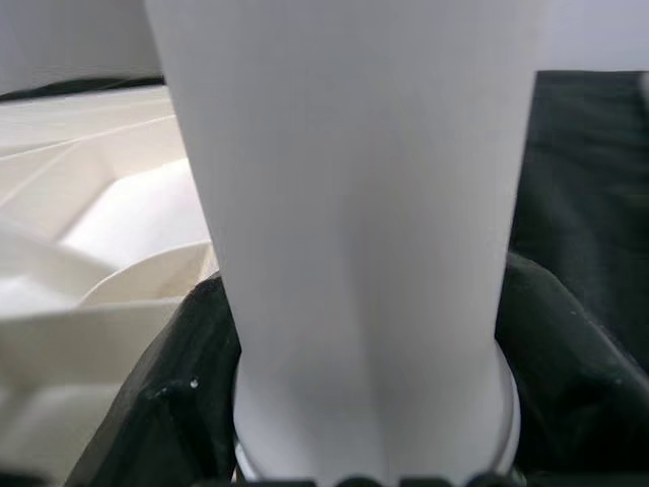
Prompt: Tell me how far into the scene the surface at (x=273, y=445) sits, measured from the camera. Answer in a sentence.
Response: Seen from the camera, the surface at (x=273, y=445) lies at a depth of 2.4 inches.

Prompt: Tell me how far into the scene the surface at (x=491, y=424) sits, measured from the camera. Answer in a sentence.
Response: Seen from the camera, the surface at (x=491, y=424) lies at a depth of 2.3 inches.

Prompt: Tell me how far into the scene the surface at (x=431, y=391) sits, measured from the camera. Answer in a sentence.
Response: Seen from the camera, the surface at (x=431, y=391) lies at a depth of 2.2 inches.

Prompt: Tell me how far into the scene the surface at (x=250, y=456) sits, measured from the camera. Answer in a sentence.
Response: Seen from the camera, the surface at (x=250, y=456) lies at a depth of 2.4 inches.

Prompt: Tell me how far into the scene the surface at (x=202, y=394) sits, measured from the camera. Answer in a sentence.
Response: Seen from the camera, the surface at (x=202, y=394) lies at a depth of 2.2 inches.

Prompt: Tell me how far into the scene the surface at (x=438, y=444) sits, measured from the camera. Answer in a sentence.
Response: Seen from the camera, the surface at (x=438, y=444) lies at a depth of 2.2 inches.

